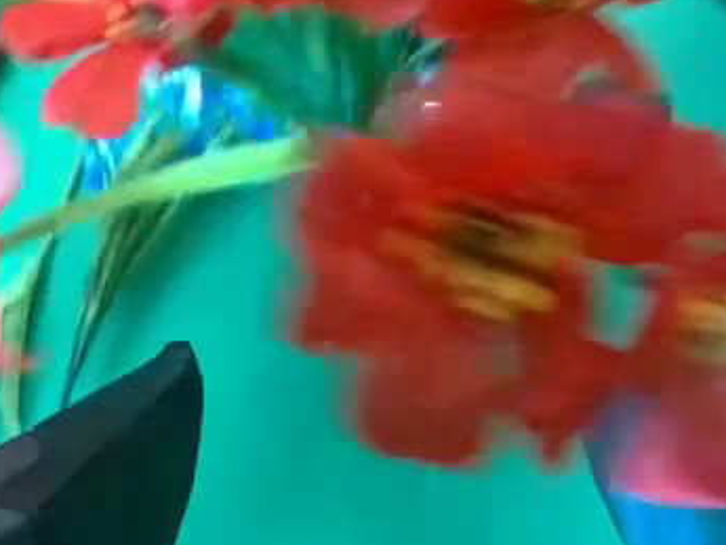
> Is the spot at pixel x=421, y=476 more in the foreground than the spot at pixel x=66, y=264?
yes
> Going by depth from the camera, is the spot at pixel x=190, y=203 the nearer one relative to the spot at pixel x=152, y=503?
no
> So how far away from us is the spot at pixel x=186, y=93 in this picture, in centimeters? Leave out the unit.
42.8
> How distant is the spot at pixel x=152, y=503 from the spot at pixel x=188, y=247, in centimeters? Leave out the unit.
35.0
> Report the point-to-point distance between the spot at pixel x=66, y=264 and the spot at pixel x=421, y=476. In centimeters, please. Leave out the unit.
26.4
